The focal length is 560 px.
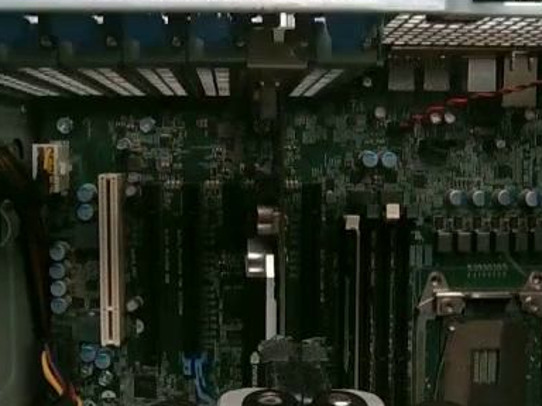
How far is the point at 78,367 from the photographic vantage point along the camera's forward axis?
0.286 metres

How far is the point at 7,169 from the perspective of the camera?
0.213 meters

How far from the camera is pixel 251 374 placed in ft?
0.935

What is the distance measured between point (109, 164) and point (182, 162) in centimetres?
3.7

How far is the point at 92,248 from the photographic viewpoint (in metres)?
0.284

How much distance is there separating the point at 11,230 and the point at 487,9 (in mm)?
205

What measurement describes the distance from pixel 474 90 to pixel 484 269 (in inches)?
3.85

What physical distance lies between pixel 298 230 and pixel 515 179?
119mm

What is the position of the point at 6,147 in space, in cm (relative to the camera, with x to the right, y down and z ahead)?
(-10.6, -2.2, 21.9)

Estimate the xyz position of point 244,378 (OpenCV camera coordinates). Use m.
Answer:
(-0.014, 0.092, 0.294)

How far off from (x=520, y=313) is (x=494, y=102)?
11.4cm

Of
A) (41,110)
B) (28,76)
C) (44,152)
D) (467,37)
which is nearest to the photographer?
(28,76)

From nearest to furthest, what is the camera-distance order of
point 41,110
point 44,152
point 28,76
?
point 28,76 < point 44,152 < point 41,110

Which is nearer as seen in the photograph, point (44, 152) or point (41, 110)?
point (44, 152)

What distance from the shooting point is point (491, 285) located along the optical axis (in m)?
0.301

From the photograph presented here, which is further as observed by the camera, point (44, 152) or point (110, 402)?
point (110, 402)

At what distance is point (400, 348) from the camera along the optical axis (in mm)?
298

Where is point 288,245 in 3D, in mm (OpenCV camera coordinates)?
(9, 22, 292)

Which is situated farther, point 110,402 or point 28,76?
point 110,402

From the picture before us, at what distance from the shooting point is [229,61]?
178 mm

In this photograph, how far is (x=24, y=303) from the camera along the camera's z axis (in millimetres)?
272

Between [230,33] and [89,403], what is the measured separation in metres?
0.215

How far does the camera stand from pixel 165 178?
28.5 centimetres
